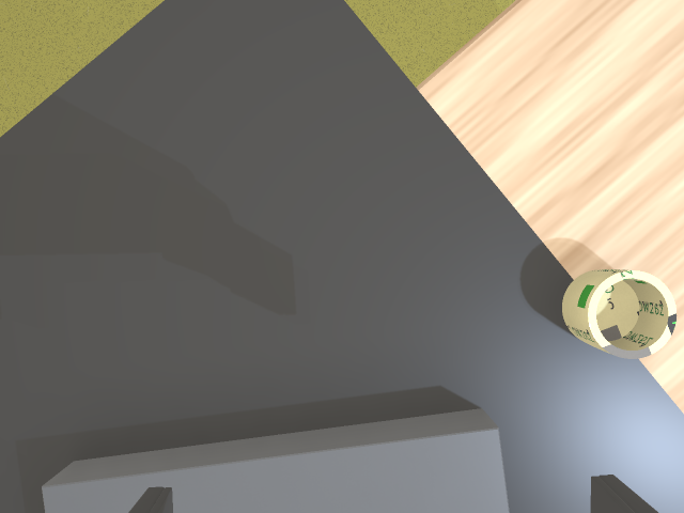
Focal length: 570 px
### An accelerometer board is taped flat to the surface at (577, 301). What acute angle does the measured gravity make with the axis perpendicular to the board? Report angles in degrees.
89°

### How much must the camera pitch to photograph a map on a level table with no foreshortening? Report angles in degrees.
1°

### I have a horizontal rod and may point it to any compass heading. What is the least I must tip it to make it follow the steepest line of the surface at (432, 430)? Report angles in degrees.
90°

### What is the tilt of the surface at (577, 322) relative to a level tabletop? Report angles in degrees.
89°

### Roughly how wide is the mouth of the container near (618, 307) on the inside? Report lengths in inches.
1in

